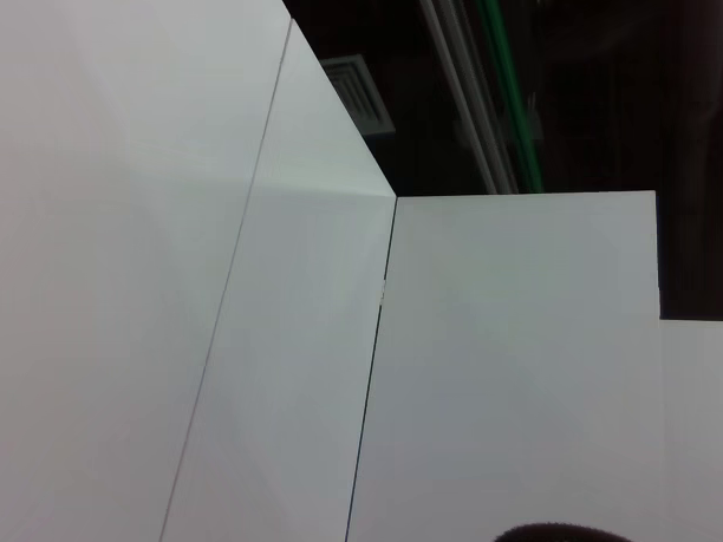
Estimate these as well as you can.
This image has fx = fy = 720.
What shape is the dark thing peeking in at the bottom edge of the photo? Its visible part is a rounded, dome-like curve.
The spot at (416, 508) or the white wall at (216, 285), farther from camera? The spot at (416, 508)
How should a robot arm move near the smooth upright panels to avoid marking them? Slowly, without scraping the surface
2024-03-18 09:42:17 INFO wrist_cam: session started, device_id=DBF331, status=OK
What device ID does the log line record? The device ID is DBF331.
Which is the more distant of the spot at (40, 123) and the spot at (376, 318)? The spot at (376, 318)
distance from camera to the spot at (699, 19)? Approximately 257.7 centimetres
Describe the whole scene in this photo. The camera looks up at plain white panels that meet at a corner, with thin seams running between them. Above their top edges is a dark ceiling area with a vent, some pale pipes and a green pipe. A dark rounded shape pokes into view at the bottom edge.
